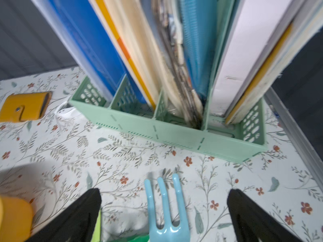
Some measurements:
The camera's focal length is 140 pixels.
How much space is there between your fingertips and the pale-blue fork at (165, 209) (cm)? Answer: 17
